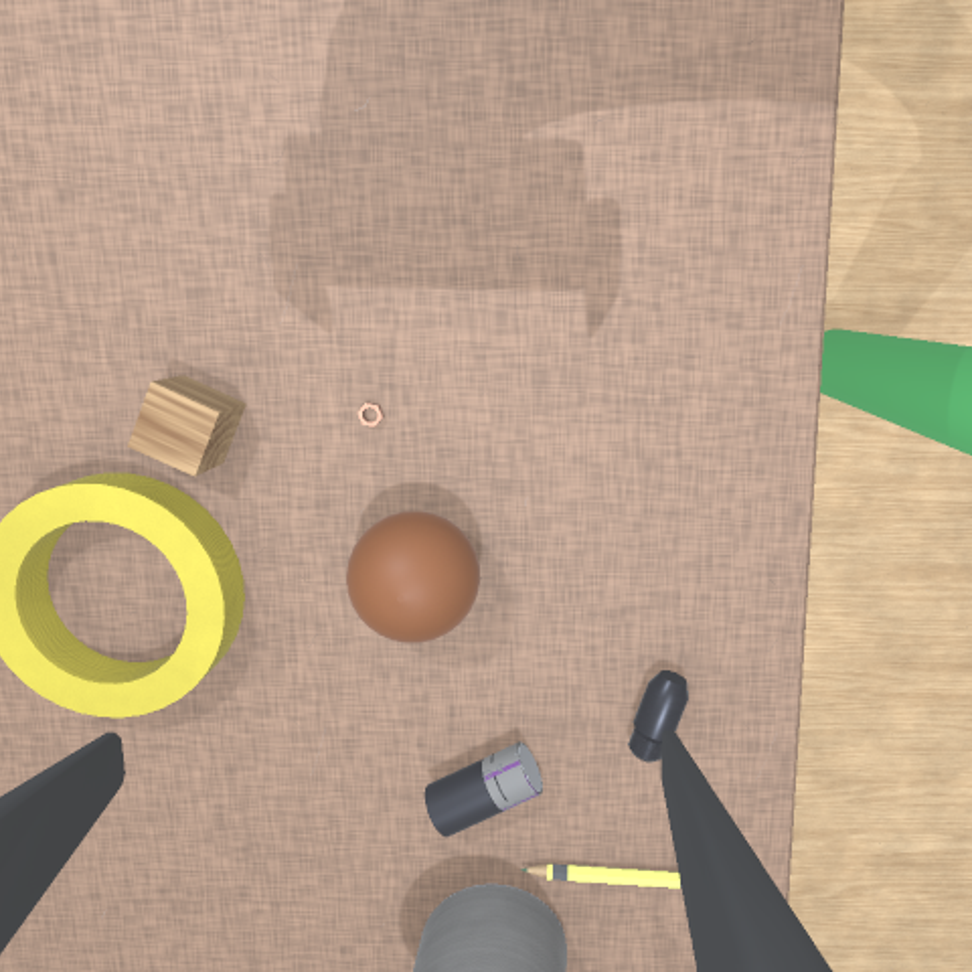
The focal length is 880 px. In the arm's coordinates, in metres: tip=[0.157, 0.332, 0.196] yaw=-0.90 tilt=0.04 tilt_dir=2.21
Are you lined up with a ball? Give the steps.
Ball: at (414, 576)
Where the gripper would land: (509, 476)
Error right in the picture: about -0.034 m
Error up in the picture: about -0.029 m
Picture right, in the arm's axes = (cos(yaw), sin(yaw)) = (cos(-0.90), sin(-0.90)) = (0.622, -0.783)
Picture up, in the arm's axes = (-sin(yaw), cos(yaw)) = (0.783, 0.622)
Move = error right * picture right + error up * picture up = -0.034 * (0.622, -0.783) + (-0.029) * (0.783, 0.622) = (-0.044, 0.009) m
Goal = tip + move = (0.157, 0.332) + (-0.044, 0.009) = (0.113, 0.341) m
Length of the move = sqrt((-0.044)^2 + 0.009^2) = 0.045 m
Lined up (within 0.02 m)? 0.045 >= 0.02, so no
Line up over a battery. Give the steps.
Battery: at (482, 790)
Where the gripper would land: (509, 476)
Error right in the picture: about -0.011 m
Error up in the picture: about -0.143 m
Picture right, in the arm's axes = (cos(yaw), sin(yaw)) = (cos(-0.90), sin(-0.90)) = (0.622, -0.783)
Picture up, in the arm's axes = (-sin(yaw), cos(yaw)) = (0.783, 0.622)
Move = error right * picture right + error up * picture up = -0.011 * (0.622, -0.783) + (-0.143) * (0.783, 0.622) = (-0.119, -0.080) m
Goal = tip + move = (0.157, 0.332) + (-0.119, -0.080) = (0.038, 0.252) m
Length of the move = sqrt((-0.119)^2 + (-0.080)^2) = 0.143 m
Lined up already (within 0.02 m)? 0.143 >= 0.02, so no
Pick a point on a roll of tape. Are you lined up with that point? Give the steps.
Roll of tape: at (49, 640)
Where the gripper would land: (509, 476)
Error right in the picture: about -0.211 m
Error up in the picture: about -0.075 m
Picture right, in the arm's axes = (cos(yaw), sin(yaw)) = (cos(-0.90), sin(-0.90)) = (0.622, -0.783)
Picture up, in the arm's axes = (-sin(yaw), cos(yaw)) = (0.783, 0.622)
Move = error right * picture right + error up * picture up = -0.211 * (0.622, -0.783) + (-0.075) * (0.783, 0.622) = (-0.190, 0.119) m
Goal = tip + move = (0.157, 0.332) + (-0.190, 0.119) = (-0.033, 0.451) m
Length of the move = sqrt((-0.190)^2 + 0.119^2) = 0.224 m
Lined up (within 0.02 m)? 0.224 >= 0.02, so no
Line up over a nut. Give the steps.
Nut: at (363, 416)
Where the gripper would land: (509, 476)
Error right in the picture: about -0.064 m
Error up in the picture: about 0.028 m
Picture right, in the arm's axes = (cos(yaw), sin(yaw)) = (cos(-0.90), sin(-0.90)) = (0.622, -0.783)
Picture up, in the arm's axes = (-sin(yaw), cos(yaw)) = (0.783, 0.622)
Move = error right * picture right + error up * picture up = -0.064 * (0.622, -0.783) + 0.028 * (0.783, 0.622) = (-0.018, 0.068) m
Goal = tip + move = (0.157, 0.332) + (-0.018, 0.068) = (0.139, 0.400) m
Length of the move = sqrt((-0.018)^2 + 0.068^2) = 0.070 m
Lined up already (within 0.02 m)? 0.070 >= 0.02, so no
